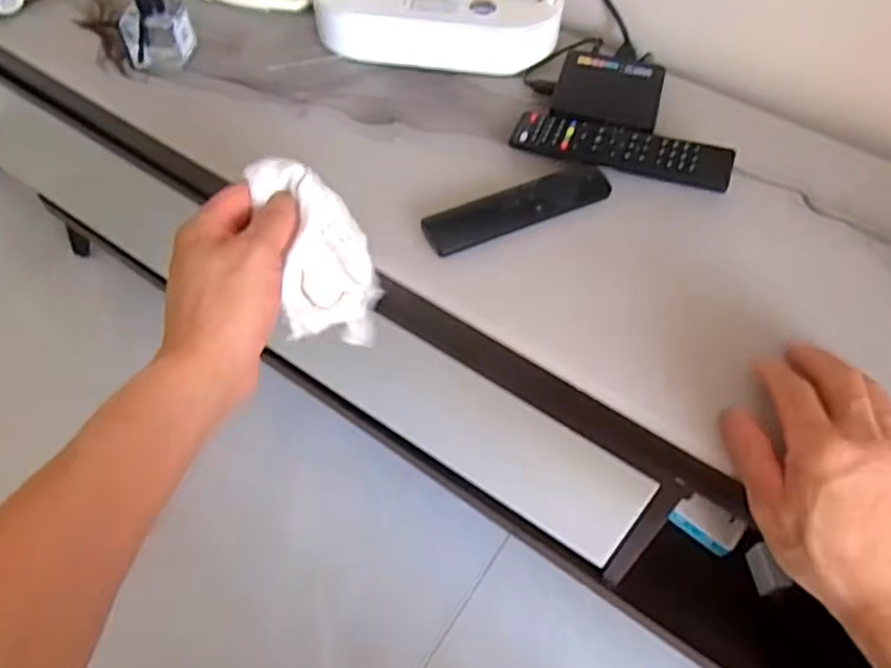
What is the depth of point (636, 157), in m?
0.548
